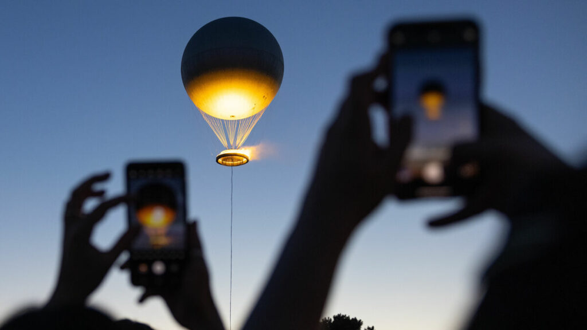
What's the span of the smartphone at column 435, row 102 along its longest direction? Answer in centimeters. 14.5 cm
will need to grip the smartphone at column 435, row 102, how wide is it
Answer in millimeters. 73 mm
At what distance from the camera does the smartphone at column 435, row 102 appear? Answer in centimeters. 77.8 cm
